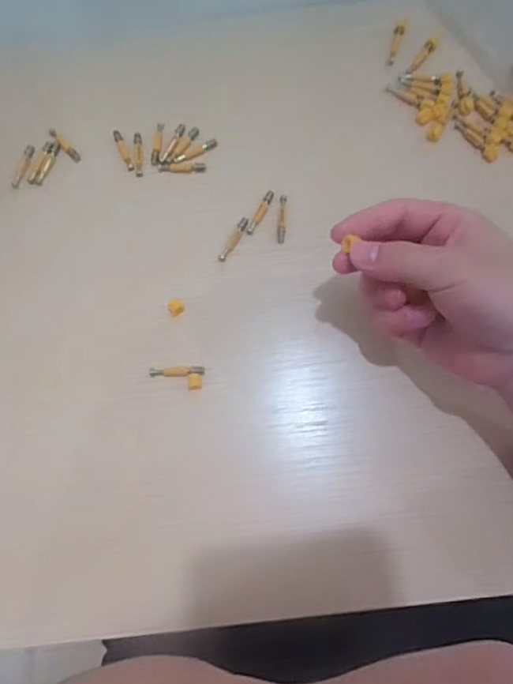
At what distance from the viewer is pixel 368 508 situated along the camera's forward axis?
1.062ft

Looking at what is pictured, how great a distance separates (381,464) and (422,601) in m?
0.088

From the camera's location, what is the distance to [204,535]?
331mm

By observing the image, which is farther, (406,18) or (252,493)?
(406,18)

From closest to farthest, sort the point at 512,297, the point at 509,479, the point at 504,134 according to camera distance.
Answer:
the point at 512,297 → the point at 509,479 → the point at 504,134

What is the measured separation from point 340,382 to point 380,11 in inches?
13.21

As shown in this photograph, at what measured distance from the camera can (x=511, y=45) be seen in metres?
0.407

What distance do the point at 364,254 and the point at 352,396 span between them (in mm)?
115

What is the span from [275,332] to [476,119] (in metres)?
0.243

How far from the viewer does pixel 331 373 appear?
34.8 cm

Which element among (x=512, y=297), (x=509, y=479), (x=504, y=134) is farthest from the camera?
(x=504, y=134)

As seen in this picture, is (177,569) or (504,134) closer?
(177,569)

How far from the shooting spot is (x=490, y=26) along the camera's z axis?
41.3 centimetres

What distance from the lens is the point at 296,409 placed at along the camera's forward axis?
35.0 centimetres

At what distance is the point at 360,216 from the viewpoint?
0.947 feet

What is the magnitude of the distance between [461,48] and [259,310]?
11.51 inches

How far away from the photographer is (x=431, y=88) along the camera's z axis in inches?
15.58

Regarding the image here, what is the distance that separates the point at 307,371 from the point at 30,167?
0.939 feet

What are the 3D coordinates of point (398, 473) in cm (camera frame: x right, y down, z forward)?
(9.7, 9.0, 32.6)

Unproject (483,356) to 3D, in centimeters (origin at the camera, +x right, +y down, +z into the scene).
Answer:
(12.7, 0.8, 26.6)

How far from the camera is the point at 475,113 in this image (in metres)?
0.392

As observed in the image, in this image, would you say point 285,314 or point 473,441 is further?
point 285,314

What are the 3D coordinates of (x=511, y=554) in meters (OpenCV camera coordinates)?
(0.166, 0.138, 0.309)
